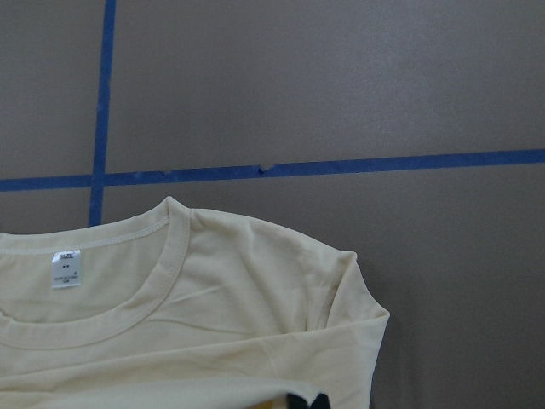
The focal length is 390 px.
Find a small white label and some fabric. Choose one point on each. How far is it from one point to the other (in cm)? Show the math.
Small white label: pixel (66, 262), depth ≈ 28.9 cm
Fabric: pixel (199, 308), depth ≈ 27.3 cm
Offset across the image ≈ 10.5 cm
Depth offset = 28.9 − 27.3 = 1.6 cm
Distance = √(offset across the image² + depth offset²) = √(10.5² + 1.6²) = 10.6 cm
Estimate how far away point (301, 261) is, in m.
0.27
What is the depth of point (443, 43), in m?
0.30
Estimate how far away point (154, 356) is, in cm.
26.5
